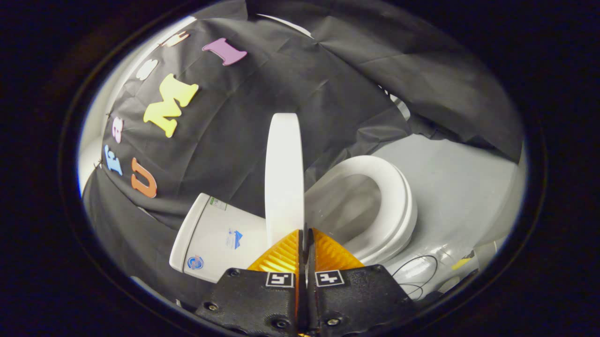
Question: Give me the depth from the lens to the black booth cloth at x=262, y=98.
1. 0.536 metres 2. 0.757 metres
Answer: 2.

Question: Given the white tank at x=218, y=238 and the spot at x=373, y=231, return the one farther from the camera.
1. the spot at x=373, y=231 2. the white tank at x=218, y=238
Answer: 2.

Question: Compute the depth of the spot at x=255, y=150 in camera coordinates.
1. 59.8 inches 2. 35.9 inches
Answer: 2.

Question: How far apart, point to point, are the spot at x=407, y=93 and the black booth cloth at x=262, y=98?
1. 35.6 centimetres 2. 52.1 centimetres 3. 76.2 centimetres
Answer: 3.

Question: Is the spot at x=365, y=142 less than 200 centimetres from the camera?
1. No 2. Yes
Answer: 2.

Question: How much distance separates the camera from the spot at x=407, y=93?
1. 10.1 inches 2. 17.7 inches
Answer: 2.

